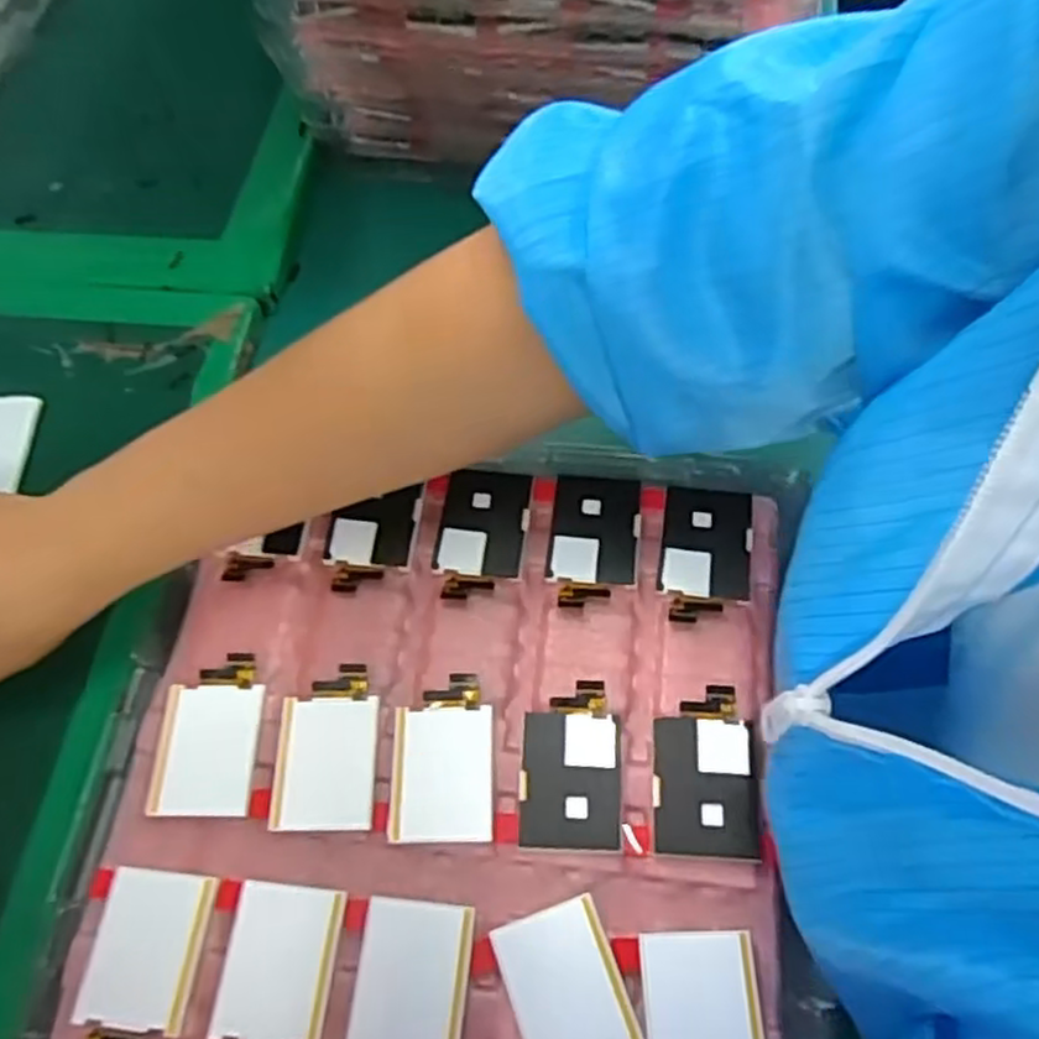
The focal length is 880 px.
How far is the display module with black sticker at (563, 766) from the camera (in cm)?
30.9
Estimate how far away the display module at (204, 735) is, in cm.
31.8
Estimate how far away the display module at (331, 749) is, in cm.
31.5
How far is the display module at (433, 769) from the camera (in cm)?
31.3
